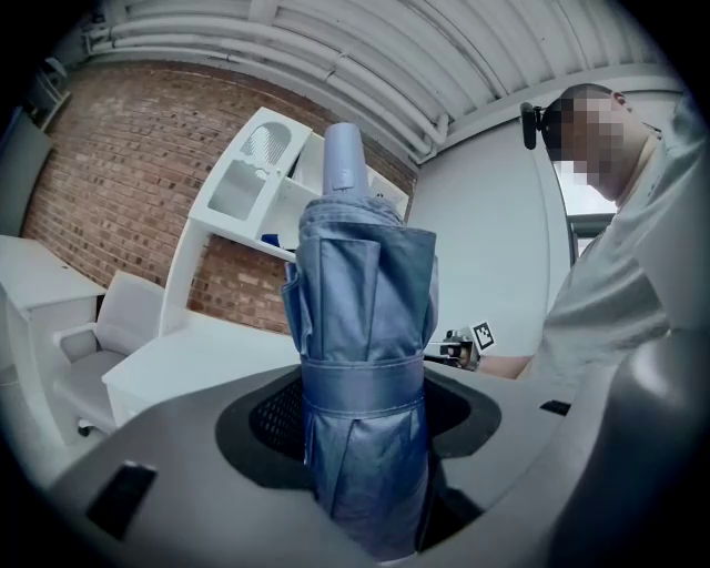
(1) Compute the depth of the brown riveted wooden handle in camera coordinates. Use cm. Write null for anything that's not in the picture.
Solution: null
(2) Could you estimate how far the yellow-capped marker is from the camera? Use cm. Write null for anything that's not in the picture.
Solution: null
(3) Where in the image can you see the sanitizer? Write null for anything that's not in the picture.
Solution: null
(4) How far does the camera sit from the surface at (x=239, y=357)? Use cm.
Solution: 61.5 cm
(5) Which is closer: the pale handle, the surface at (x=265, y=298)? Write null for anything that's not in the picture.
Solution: the pale handle
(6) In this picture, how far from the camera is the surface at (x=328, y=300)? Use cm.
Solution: 7.5 cm
